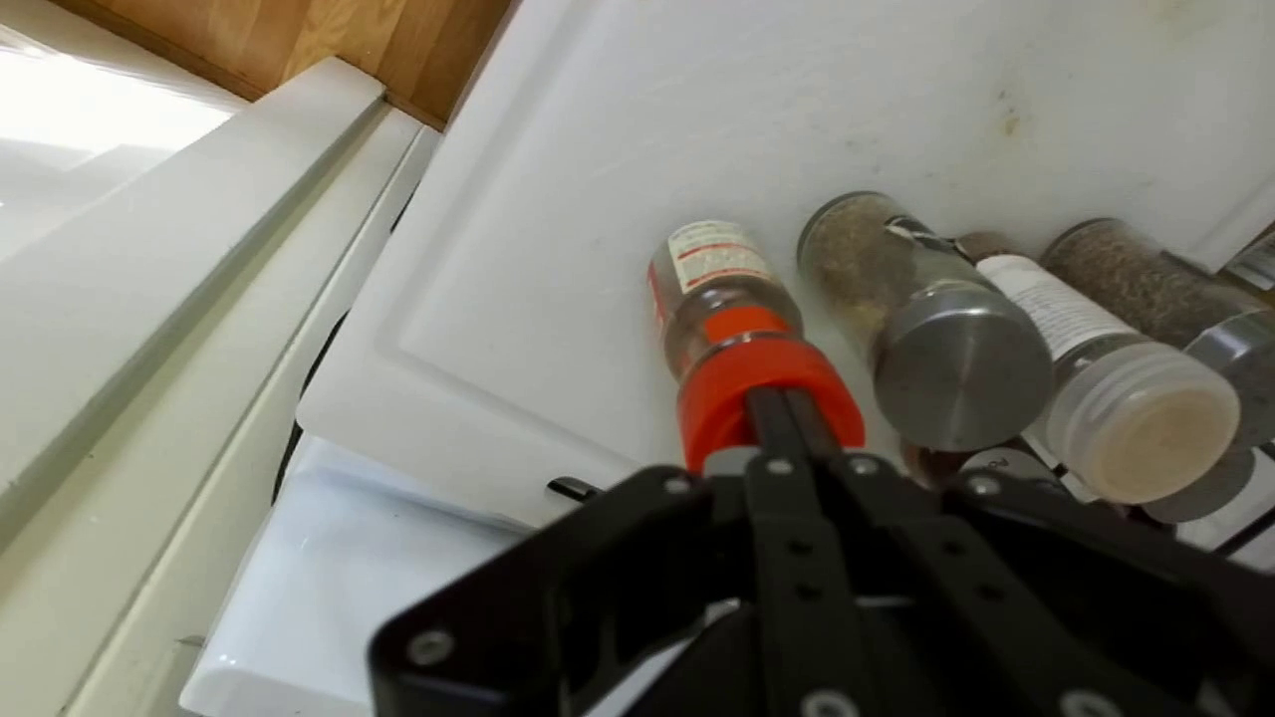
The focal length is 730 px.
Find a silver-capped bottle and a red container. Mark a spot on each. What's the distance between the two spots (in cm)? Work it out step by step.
Silver-capped bottle: pixel (961, 368), depth ≈ 18.7 cm
Red container: pixel (716, 274), depth ≈ 21.4 cm
Offset in the image plane ≈ 6.6 cm
Depth offset = 21.4 − 18.7 = 2.7 cm
Total distance = √(offset in the image plane² + depth offset²) = √(6.6² + 2.7²) = 7.1 cm
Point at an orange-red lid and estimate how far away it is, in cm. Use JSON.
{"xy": [711, 394], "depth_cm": 16.9}
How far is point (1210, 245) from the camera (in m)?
0.29
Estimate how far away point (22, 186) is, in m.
0.67
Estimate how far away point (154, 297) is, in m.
0.47
